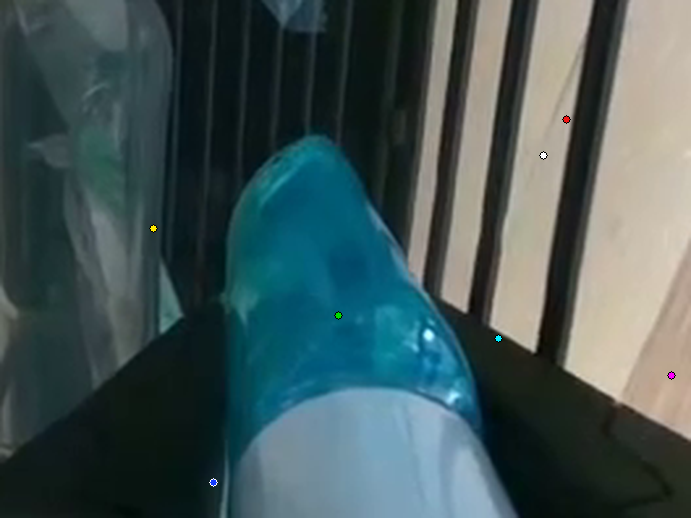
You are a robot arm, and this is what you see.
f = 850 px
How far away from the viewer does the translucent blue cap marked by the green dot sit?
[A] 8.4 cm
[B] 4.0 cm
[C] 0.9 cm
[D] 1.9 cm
A

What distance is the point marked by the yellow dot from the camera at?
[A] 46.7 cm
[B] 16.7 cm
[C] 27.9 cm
B

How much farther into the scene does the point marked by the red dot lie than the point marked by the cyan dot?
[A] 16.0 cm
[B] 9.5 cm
B

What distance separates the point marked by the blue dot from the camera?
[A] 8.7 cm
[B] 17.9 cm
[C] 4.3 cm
A

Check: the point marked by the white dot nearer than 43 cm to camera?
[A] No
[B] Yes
B

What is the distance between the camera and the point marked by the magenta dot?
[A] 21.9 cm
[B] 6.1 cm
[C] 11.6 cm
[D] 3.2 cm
A

